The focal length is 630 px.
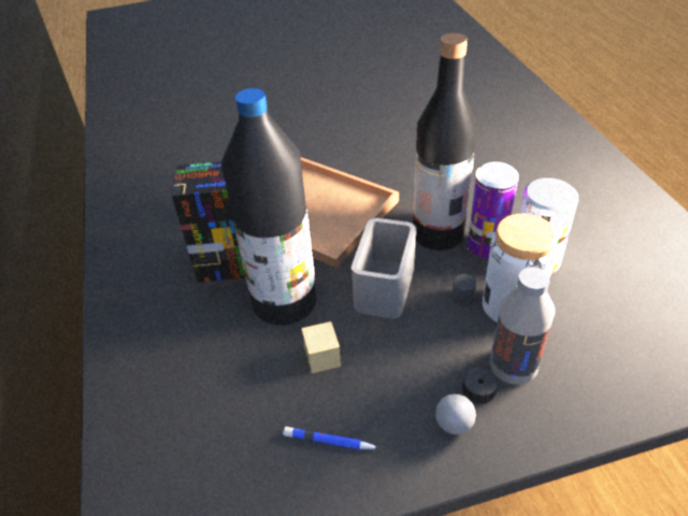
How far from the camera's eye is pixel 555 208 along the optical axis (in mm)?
779

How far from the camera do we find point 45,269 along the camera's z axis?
3.657 feet

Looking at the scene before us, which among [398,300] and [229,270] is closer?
[398,300]

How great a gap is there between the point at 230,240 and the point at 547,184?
0.420 metres

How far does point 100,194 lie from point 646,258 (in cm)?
85.2

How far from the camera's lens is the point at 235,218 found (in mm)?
714

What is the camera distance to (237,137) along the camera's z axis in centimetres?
65.3

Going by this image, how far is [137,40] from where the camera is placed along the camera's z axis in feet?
4.811

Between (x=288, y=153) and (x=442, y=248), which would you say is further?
(x=442, y=248)

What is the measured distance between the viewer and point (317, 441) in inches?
27.27

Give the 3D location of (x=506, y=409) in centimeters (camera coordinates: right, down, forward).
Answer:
(18.5, 17.2, 71.7)

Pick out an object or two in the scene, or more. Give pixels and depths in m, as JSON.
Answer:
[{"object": "cap", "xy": [463, 289], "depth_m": 0.810}, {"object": "bottle", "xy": [269, 213], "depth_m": 0.688}]

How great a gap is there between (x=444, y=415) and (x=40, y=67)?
1280mm

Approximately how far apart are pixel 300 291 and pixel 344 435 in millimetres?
189

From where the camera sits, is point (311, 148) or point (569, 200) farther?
point (311, 148)

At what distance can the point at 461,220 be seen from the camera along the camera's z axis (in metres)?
0.884

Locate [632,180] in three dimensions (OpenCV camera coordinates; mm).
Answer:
(457, -123, 1003)

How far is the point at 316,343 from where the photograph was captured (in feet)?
2.450
